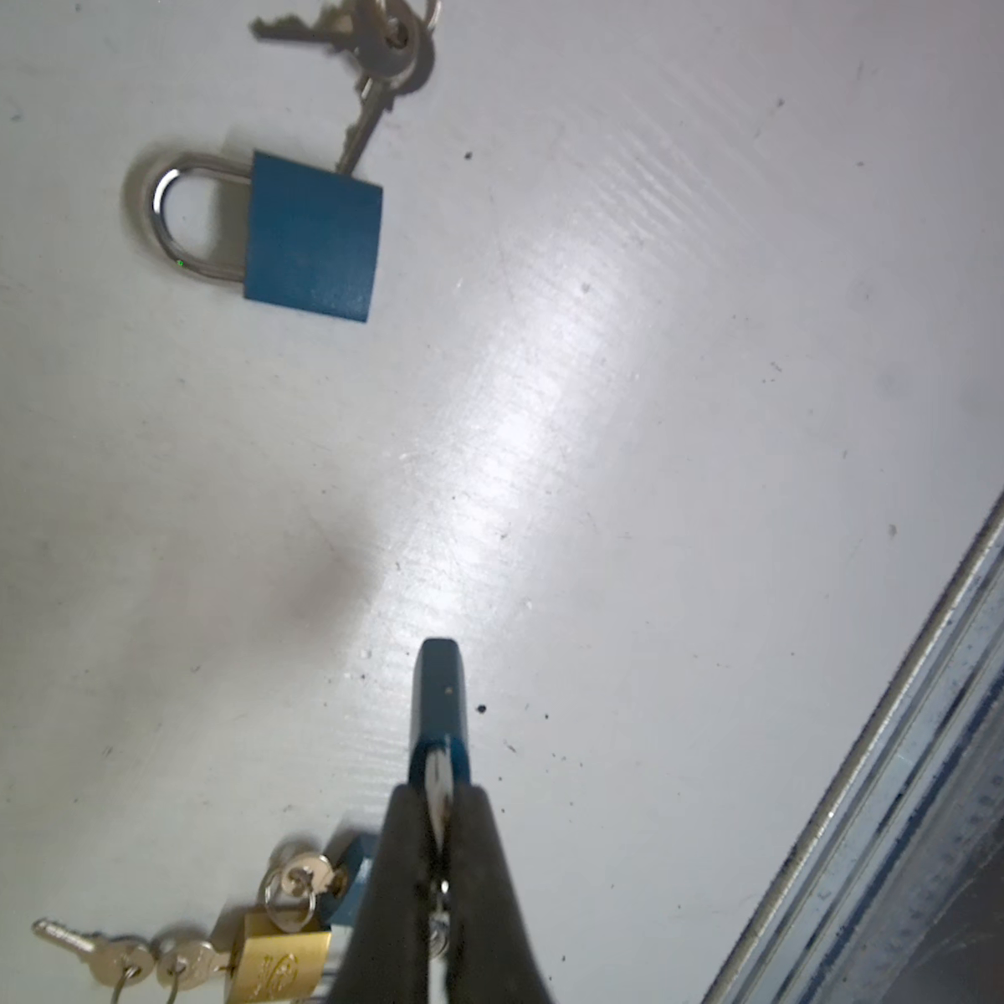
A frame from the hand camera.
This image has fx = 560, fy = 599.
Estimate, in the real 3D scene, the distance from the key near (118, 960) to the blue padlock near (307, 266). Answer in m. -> ~0.17 metres
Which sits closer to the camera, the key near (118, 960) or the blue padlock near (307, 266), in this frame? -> the blue padlock
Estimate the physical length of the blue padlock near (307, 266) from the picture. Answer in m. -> ~0.04 metres
